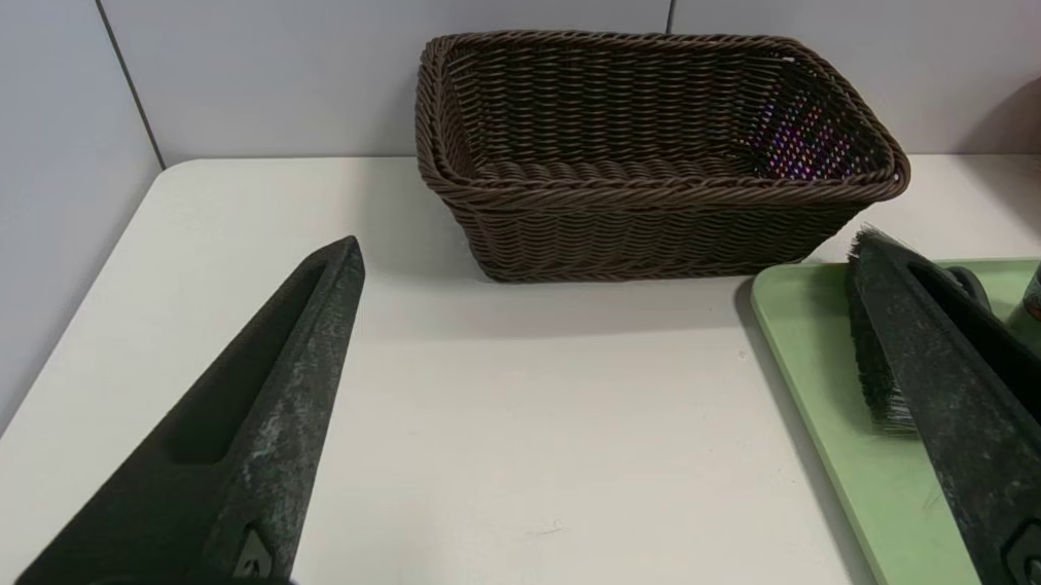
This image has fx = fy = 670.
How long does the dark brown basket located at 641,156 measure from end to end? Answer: That's around 11.6 in.
